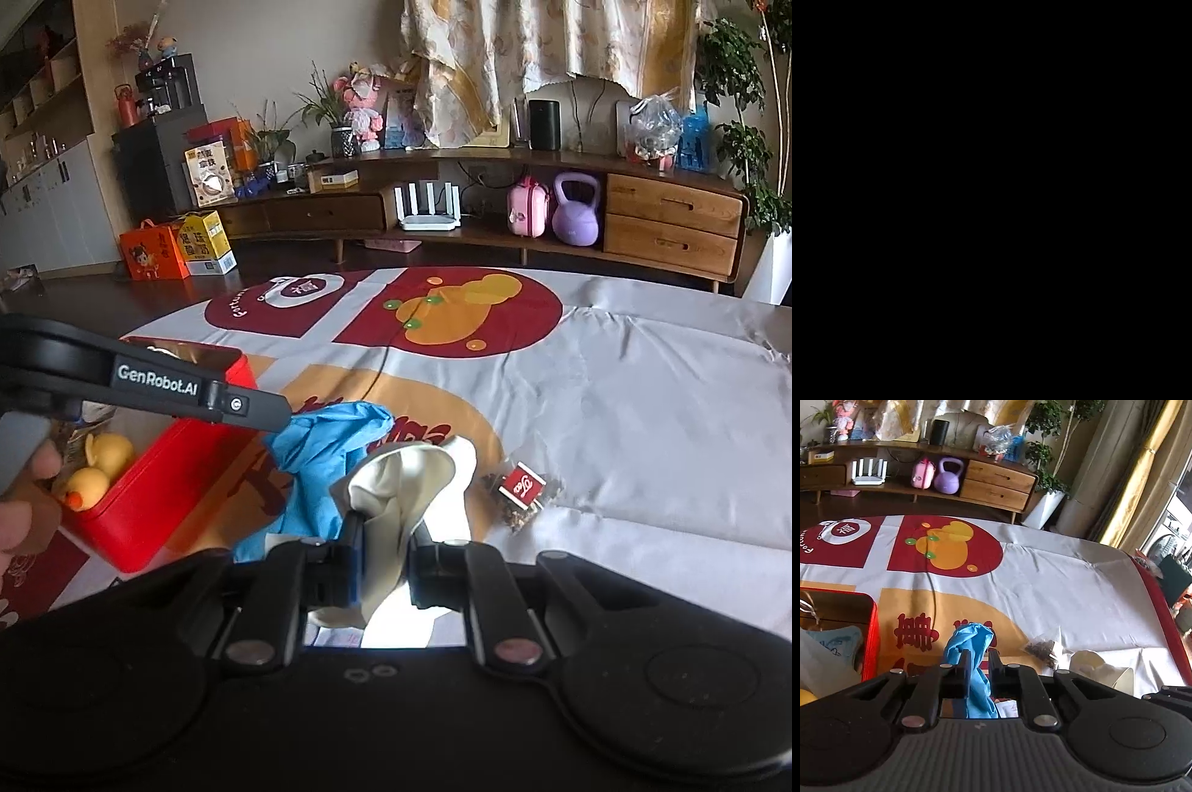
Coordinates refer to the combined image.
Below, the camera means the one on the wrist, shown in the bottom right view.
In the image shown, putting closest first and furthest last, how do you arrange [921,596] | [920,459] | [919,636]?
[919,636], [921,596], [920,459]

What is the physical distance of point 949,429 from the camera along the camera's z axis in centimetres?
138.6

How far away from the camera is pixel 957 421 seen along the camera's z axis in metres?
1.35

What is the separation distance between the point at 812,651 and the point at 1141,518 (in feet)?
6.73

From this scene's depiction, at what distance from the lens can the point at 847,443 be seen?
41.75 inches

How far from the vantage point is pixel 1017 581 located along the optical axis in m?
0.41

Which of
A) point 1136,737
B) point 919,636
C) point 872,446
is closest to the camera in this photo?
point 1136,737

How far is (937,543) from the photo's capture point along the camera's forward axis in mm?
412

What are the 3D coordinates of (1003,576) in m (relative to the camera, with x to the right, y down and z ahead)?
(0.014, -0.035, 0.406)

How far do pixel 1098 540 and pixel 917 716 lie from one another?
1910 millimetres

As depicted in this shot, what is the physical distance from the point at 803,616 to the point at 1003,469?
154.7 centimetres

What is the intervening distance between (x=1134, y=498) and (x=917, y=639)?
6.042 feet

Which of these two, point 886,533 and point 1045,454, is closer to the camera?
point 886,533

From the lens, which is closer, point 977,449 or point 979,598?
point 979,598

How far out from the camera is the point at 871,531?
1.247ft

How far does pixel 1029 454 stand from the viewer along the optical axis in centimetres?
155.2

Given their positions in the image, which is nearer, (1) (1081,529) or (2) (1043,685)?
(2) (1043,685)

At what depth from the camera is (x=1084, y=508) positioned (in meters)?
1.68

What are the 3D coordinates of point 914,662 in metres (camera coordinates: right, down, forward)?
(-0.089, 0.073, 0.229)

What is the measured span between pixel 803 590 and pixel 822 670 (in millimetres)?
99

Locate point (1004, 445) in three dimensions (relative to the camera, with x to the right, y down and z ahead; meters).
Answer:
(0.085, -1.096, 1.381)

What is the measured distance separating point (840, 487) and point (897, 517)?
1319mm

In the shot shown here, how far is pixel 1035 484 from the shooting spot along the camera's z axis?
1.54 meters
